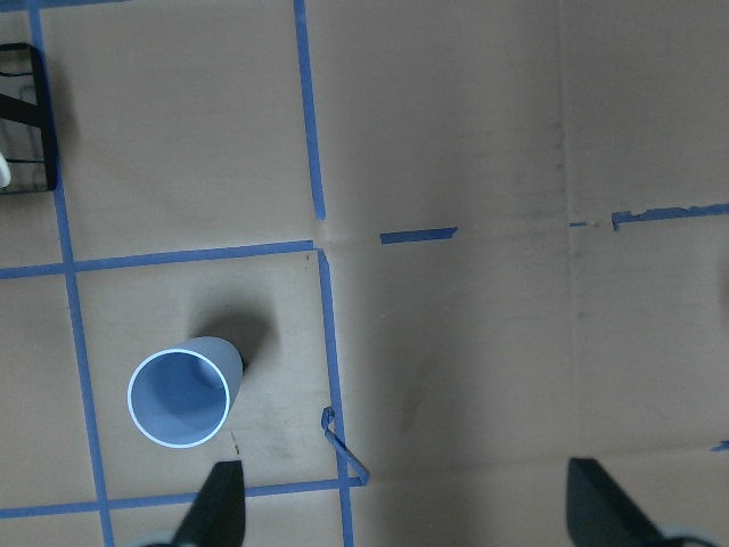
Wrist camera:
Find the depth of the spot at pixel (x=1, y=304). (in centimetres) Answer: Around 49.9 centimeters
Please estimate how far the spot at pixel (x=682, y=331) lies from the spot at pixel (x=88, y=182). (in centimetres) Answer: Around 58.8 centimeters
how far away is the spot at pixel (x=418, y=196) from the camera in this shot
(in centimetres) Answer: Around 49.8 centimeters
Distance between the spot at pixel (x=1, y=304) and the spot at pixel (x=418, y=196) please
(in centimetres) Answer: Around 40.9 centimeters
